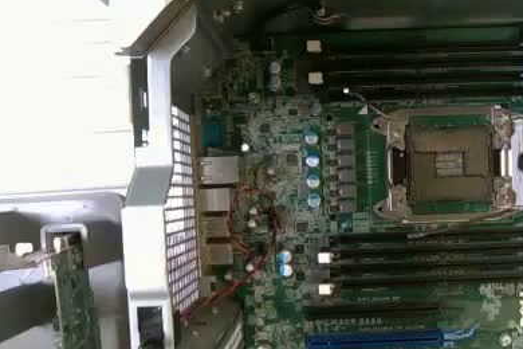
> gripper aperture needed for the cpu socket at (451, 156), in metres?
roughly 0.091 metres
